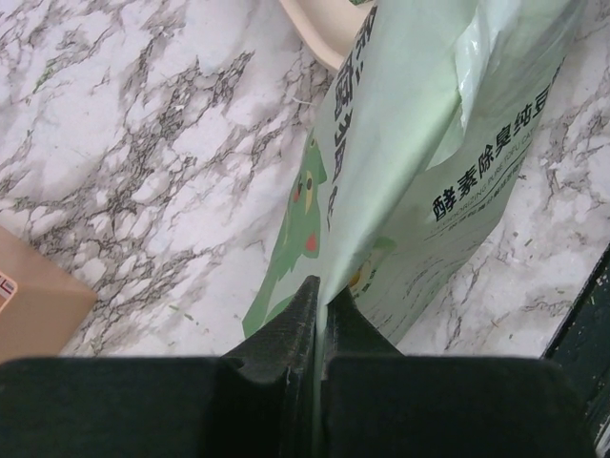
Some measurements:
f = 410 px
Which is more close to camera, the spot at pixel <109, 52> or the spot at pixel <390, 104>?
spot at pixel <390, 104>
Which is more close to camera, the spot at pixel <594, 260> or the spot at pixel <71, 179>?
spot at pixel <594, 260>
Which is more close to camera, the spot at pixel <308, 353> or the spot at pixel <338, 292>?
spot at pixel <308, 353>
